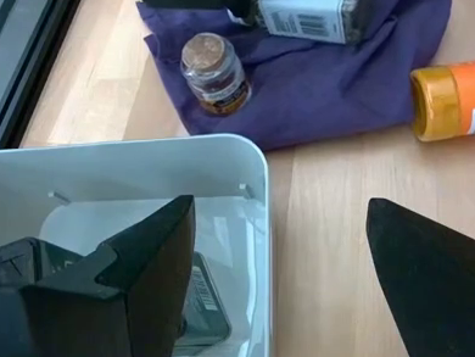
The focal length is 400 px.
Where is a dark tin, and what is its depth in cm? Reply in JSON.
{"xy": [199, 303], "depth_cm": 22.3}
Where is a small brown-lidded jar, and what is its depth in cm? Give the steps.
Location: (212, 72)
Edges: (195, 35), (233, 112)
Size in the image = √((233 − 195)² + (112 − 35)²) = 86 px
Physical size ≈ 6.2 cm
Distance = focal length × physical size / size in the image = 400 × 6.2 / 86 = 28.8 cm
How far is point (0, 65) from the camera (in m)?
1.663
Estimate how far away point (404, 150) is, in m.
0.270
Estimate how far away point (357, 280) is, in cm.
24.2
